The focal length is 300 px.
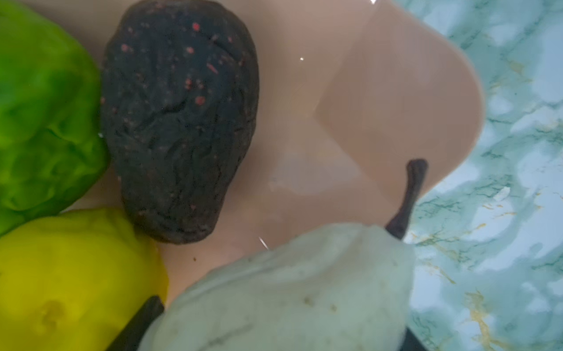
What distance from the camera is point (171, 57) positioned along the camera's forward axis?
0.241ft

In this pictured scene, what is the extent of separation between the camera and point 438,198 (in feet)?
0.601

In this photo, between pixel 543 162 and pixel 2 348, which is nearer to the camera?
pixel 2 348

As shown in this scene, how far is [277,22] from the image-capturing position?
115 millimetres

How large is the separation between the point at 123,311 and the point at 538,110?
8.93 inches

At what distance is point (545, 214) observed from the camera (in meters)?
0.204

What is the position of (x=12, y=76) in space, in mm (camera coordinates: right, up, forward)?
(-67, 23, 66)

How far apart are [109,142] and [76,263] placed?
1.35 inches

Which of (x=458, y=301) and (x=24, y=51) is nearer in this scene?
(x=24, y=51)

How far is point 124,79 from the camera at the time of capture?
75 mm

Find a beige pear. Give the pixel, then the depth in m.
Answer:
(273, 297), 0.072 m

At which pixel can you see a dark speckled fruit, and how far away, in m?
(180, 118), 0.078 m

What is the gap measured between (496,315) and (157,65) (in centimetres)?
25.5

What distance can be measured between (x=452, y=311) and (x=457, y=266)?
0.031 metres

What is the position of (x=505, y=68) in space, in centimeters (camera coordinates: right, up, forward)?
(12.1, 5.6, 16.7)

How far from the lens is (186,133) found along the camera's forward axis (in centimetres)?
8.0

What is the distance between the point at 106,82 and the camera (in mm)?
77

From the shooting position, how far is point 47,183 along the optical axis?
0.082 metres

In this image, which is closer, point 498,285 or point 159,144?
point 159,144
